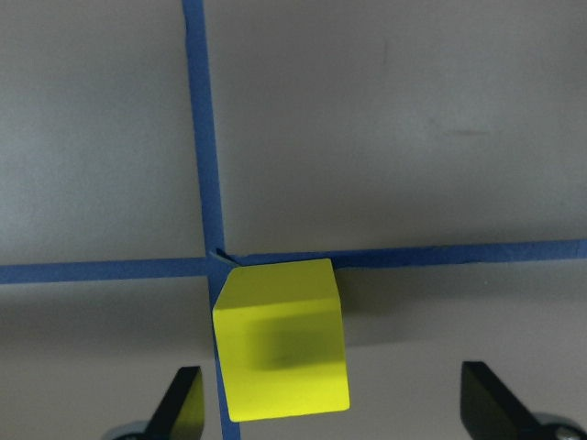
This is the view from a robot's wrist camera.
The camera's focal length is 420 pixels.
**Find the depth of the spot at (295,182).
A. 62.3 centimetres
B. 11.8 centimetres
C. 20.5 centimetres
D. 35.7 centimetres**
C

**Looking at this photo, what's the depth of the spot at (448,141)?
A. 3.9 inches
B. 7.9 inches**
B

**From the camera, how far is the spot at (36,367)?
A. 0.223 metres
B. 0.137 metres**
A

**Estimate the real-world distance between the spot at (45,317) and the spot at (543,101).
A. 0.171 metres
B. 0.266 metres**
B

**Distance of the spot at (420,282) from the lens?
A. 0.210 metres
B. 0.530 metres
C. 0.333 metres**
A

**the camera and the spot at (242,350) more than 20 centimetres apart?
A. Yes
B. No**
B

